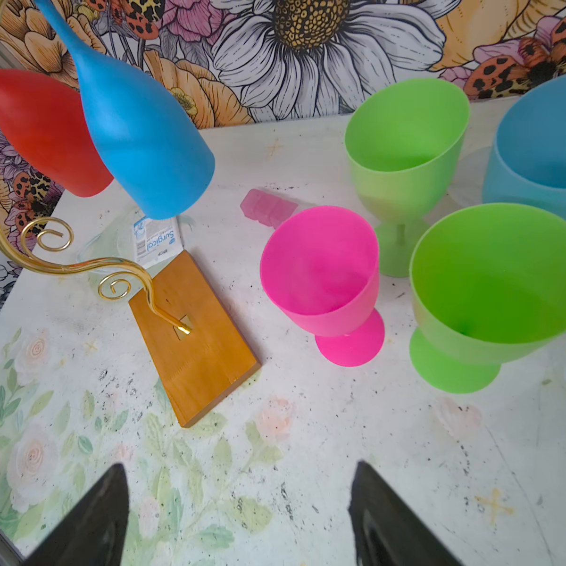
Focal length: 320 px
Question: Which way, and how far, should the hand shift sideways to be centered on the lime-green plastic goblet located at (503,264)? Measure in meters.
Answer: Estimate: 0.178 m to the right.

Question: As viewed from the wrist camera, by how much is the lime-green plastic goblet located at (503,264) above or below the gripper's line? Measure in meters.
Answer: 0.010 m up relative to the gripper axis.

